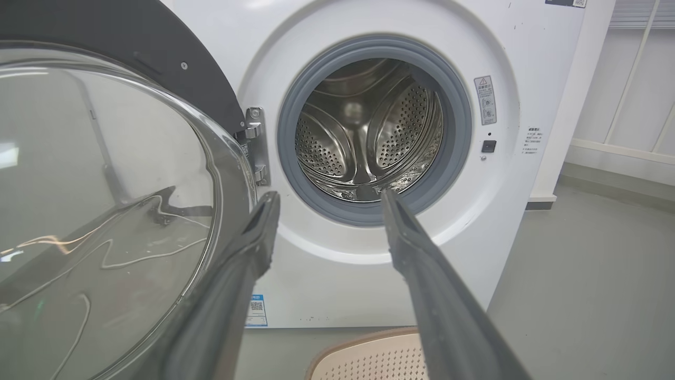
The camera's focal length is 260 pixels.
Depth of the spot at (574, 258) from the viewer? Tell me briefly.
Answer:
It's about 34.3 inches away.
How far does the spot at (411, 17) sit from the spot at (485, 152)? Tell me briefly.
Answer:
It comes to 10.4 inches.
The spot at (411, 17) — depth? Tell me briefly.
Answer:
Somewhere near 14.8 inches.
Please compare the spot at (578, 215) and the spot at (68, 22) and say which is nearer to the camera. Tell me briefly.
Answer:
The closer one is the spot at (68, 22).
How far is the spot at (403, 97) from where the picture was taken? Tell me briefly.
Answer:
32.1 inches from the camera.
